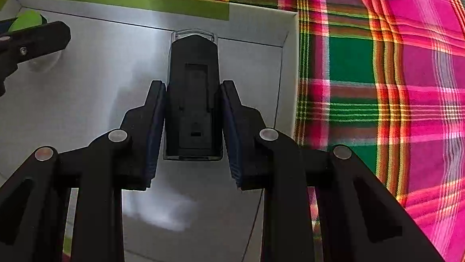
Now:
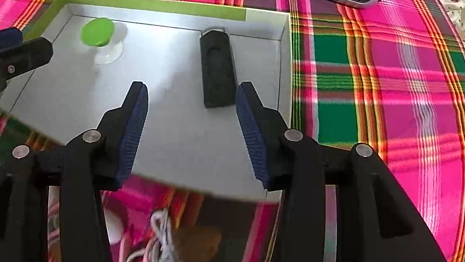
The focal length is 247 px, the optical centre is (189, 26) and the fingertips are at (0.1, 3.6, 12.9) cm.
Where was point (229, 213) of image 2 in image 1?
out of view
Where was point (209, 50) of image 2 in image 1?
[186, 67]
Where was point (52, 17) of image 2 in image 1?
out of view
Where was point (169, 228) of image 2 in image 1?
out of view
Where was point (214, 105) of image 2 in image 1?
[185, 156]
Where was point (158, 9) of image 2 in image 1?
[112, 0]
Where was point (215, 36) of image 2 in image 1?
[197, 44]
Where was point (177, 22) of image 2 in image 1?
[141, 18]
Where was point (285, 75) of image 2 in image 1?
[285, 97]
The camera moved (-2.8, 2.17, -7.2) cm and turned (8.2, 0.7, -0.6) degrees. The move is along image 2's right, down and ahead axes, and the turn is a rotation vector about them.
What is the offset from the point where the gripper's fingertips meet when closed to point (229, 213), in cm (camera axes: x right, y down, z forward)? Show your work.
Match in image 1: out of view, so can't triangulate
Estimated depth ≈ 12.6 cm
Right of the camera ≈ 2.6 cm
Down from the camera ≈ 12.3 cm
From the fingertips = (right, down, depth) - fingertips = (2.6, 12.3, 12.6) - (0.1, 3.6, 12.9) = (2.5, 8.7, -0.3) cm
Would closing now pinch that exact spot? no
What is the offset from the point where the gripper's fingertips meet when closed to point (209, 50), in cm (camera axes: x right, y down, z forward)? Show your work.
Match in image 1: (186, 67)
Lens distortion: small
Without the rotation = (186, 67) rotated by (-8.2, -0.7, 0.6) degrees = (182, 104)
Parallax in y = 104 - 50 = 54 px
Pixels from centre = 104 - 26 = 78 px
Depth = (focal length * move down - pixels from centre * move ahead) / parallax = (247 * 2.17 - 78 * (-7.2)) / 54 = (535.99 - (-561.6)) / 54 = 1097.59 / 54 = 20.3 cm
Right of the camera = (x - centre x) * depth / focal length = (209 - 189) * 20.3 / 247 = 1.6 cm
Down from the camera = (y - centre y) * depth / focal length = (50 - 26) * 20.3 / 247 = 2.0 cm
From the fingertips = (right, down, depth) - fingertips = (1.6, 2.0, 20.3) - (0.1, 3.6, 12.9) = (1.5, -1.6, 7.4) cm
Would closing now pinch that exact spot? no
